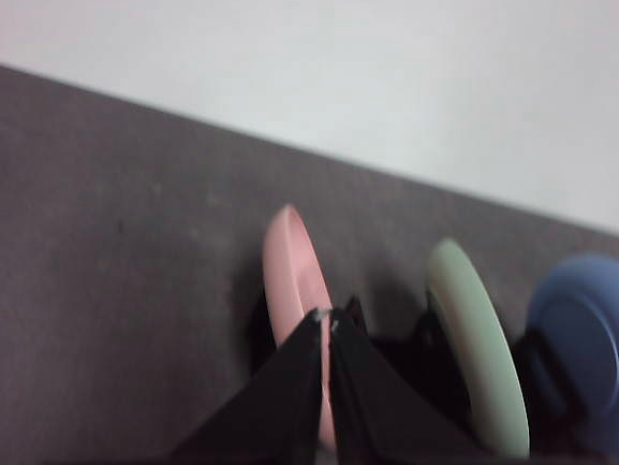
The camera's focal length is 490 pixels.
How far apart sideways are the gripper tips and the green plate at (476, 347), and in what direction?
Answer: Roughly 111 mm to the right for the green plate at (476, 347).
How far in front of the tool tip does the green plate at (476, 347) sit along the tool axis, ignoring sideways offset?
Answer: It's 199 mm.
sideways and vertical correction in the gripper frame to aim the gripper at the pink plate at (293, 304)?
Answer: To center the pink plate at (293, 304) on the tool axis, the gripper moves 21 mm to the left and 90 mm down.
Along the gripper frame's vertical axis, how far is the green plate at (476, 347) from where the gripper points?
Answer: 153 mm down in the wrist view.
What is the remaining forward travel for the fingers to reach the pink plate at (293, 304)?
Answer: 156 mm forward.
